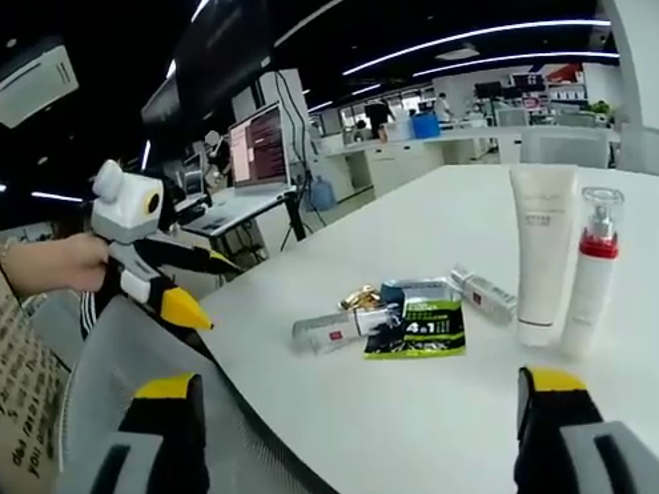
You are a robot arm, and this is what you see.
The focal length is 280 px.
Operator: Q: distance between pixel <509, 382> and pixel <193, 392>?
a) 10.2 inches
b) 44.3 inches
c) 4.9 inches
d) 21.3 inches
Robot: a) 10.2 inches
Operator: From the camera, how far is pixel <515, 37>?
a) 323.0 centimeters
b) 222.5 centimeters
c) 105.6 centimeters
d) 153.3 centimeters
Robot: a) 323.0 centimeters
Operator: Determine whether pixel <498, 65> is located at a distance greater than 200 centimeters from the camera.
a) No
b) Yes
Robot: b) Yes
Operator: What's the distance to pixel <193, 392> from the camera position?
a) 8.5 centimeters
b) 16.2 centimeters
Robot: a) 8.5 centimeters
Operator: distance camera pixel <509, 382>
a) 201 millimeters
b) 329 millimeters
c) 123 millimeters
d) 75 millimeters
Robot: a) 201 millimeters
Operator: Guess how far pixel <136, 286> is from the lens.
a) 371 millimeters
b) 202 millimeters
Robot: b) 202 millimeters
